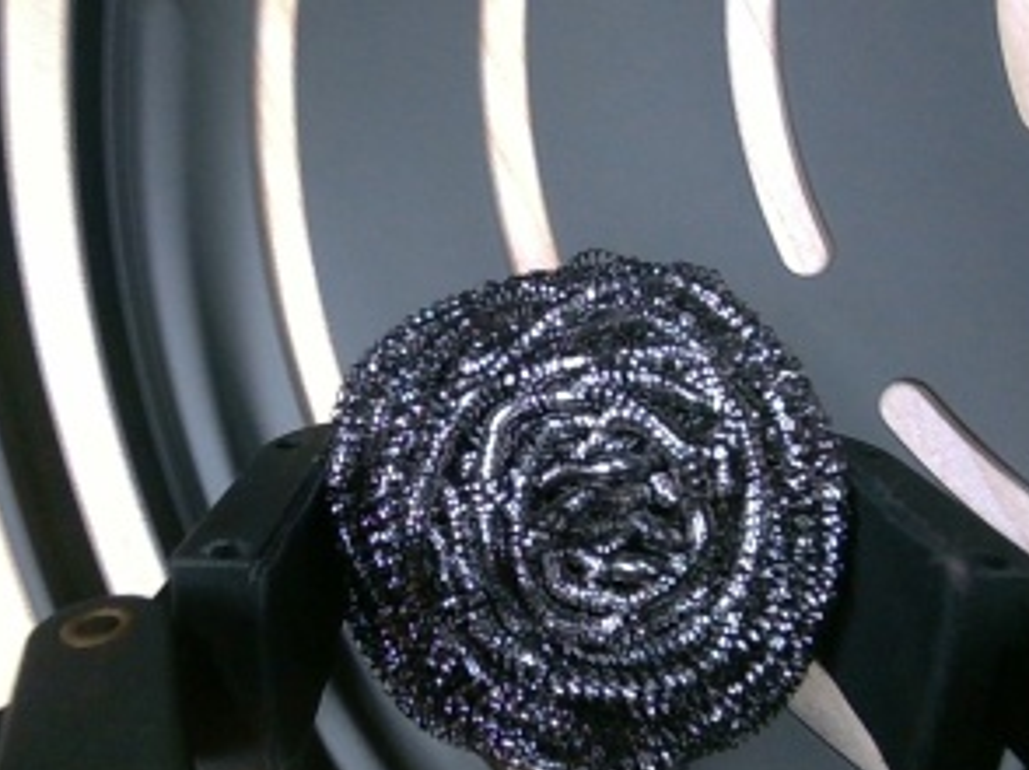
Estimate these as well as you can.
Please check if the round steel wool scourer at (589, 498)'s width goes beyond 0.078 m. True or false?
false

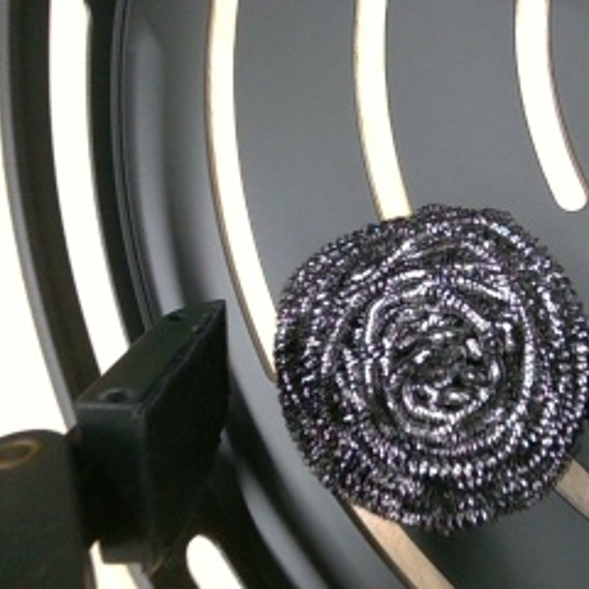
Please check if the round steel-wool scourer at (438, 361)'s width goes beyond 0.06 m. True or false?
false

